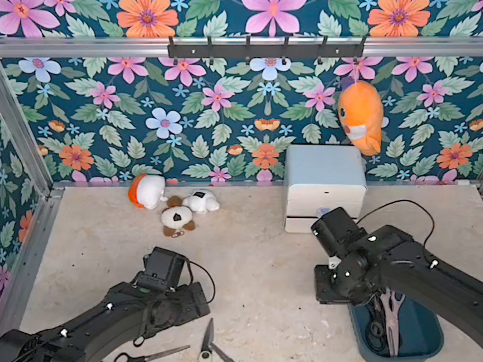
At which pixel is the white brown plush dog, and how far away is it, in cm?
(177, 217), 111.3 cm
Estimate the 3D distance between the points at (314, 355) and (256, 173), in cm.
52.3
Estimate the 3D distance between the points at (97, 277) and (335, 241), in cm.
59.5
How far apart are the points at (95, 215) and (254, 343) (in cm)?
53.3
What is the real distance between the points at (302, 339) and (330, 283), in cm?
20.3
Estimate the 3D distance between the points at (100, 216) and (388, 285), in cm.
78.8
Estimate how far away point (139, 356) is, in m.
0.930
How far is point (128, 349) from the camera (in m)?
0.943
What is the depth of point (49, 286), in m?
1.034
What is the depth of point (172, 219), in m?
1.114
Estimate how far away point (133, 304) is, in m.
0.645
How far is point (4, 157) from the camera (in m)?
1.096
